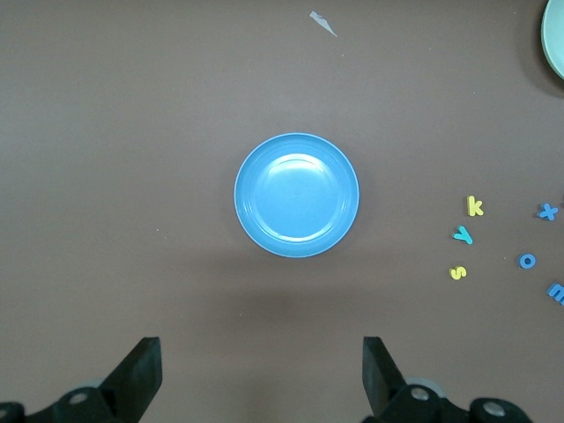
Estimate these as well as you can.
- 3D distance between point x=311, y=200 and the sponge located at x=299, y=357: Not in view
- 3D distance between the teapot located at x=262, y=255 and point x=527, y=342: No teapot in this image
- blue plate pixel: x=297, y=195
